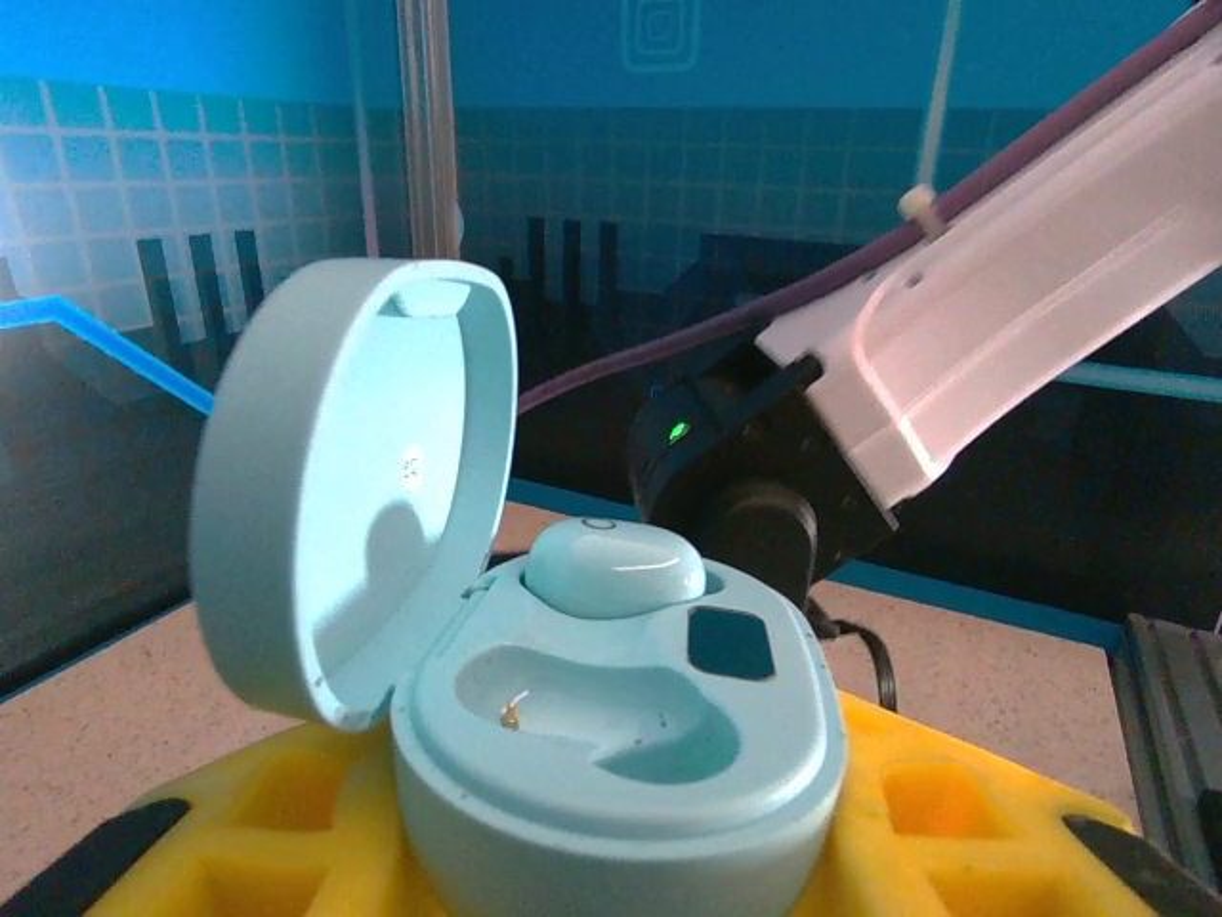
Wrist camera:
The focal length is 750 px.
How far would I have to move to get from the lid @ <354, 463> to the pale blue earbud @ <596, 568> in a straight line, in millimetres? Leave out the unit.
29
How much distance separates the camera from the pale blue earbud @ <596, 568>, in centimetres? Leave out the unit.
8.1
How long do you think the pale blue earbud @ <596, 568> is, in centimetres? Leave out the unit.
2.0
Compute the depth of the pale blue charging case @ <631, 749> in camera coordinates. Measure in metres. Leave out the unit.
0.061
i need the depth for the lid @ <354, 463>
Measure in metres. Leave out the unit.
0.065
